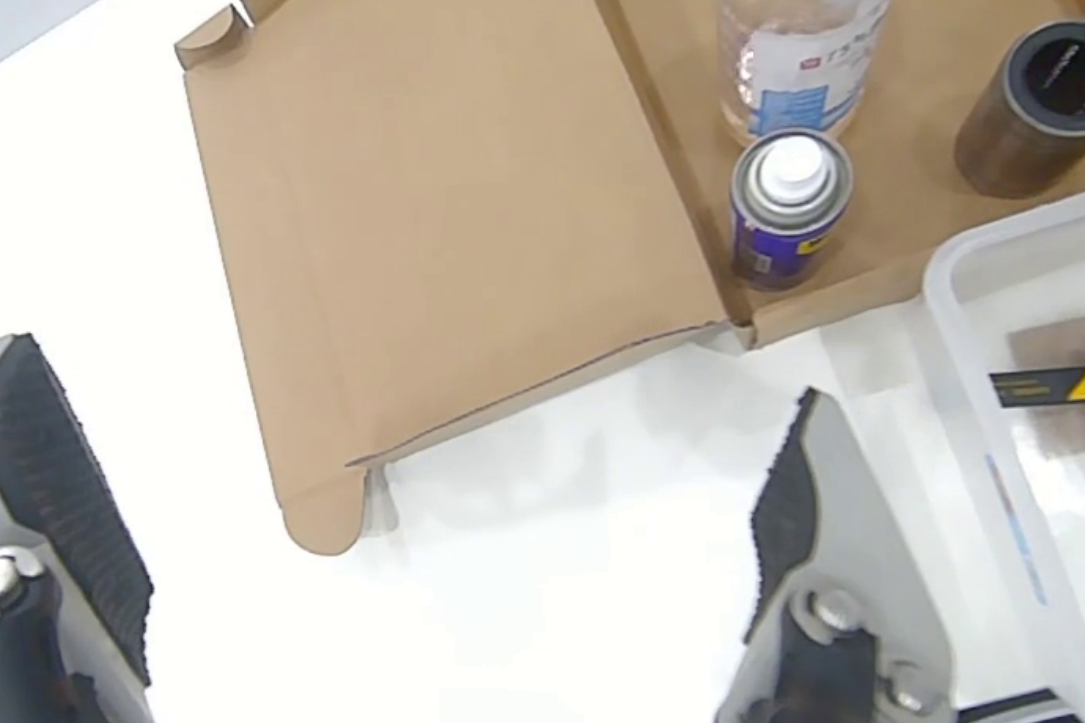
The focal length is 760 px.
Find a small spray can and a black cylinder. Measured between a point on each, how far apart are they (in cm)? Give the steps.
Small spray can: pixel (794, 211), depth ≈ 28.4 cm
Black cylinder: pixel (1049, 106), depth ≈ 30.6 cm
Difference across the image ≈ 13.3 cm
Depth difference = 30.6 - 28.4 = 2.2 cm
Straight-line distance = √(difference across the image² + depth difference²) = √(13.3² + 2.2²) = 13.5 cm
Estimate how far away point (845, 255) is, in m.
0.37
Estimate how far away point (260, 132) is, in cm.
48.0
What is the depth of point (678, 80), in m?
0.41
